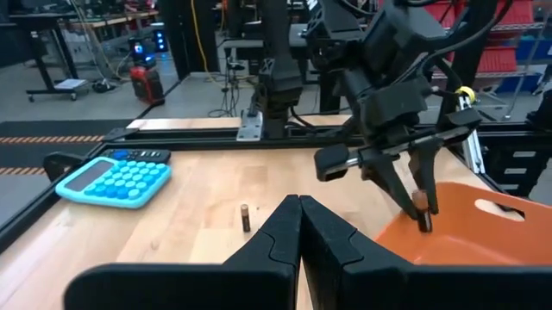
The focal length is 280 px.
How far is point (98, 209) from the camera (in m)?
0.44
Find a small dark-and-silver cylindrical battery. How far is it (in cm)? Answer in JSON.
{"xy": [246, 225], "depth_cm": 38.6}
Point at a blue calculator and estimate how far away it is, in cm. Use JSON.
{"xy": [112, 183], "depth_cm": 45.1}
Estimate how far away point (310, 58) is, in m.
0.39
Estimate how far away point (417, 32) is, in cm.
27.8
